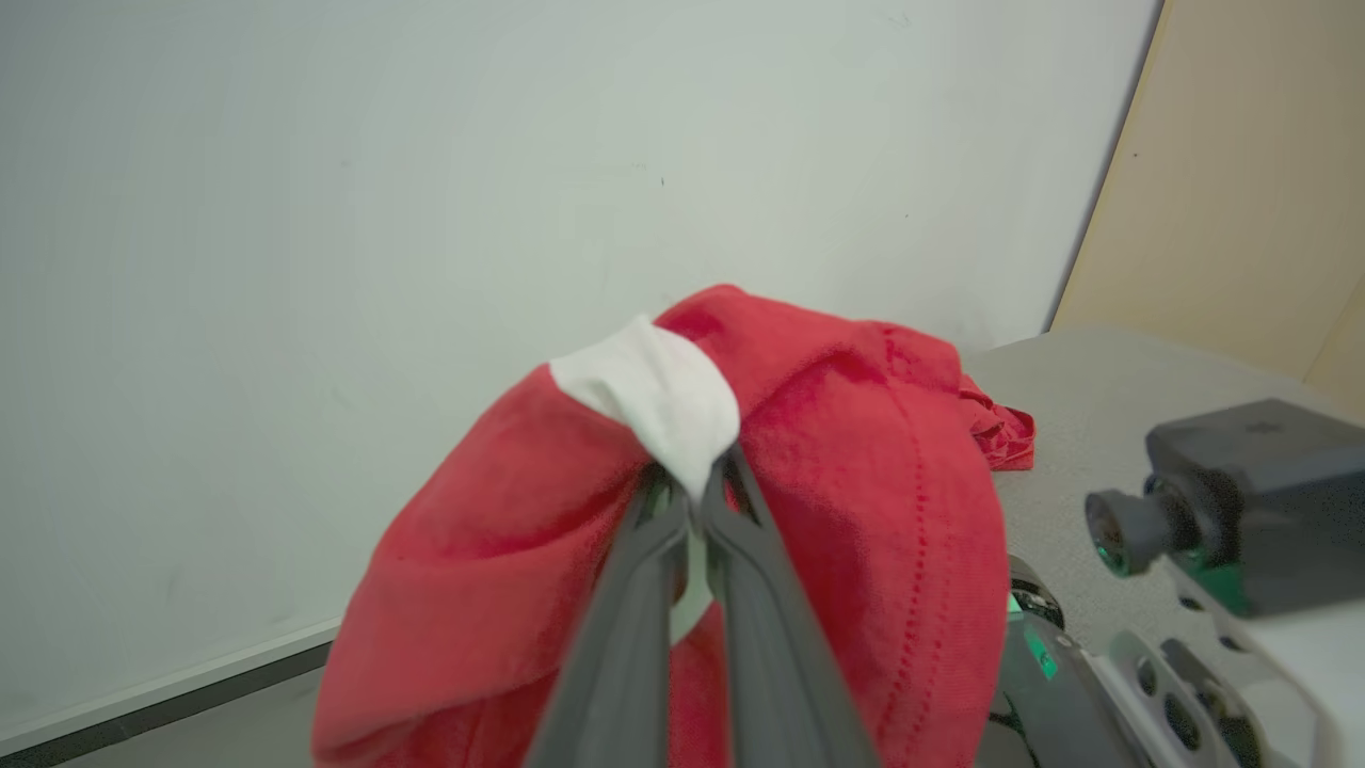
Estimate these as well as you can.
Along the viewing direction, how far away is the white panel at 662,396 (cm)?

Around 9.7 cm

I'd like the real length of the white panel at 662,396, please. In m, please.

Around 0.033 m

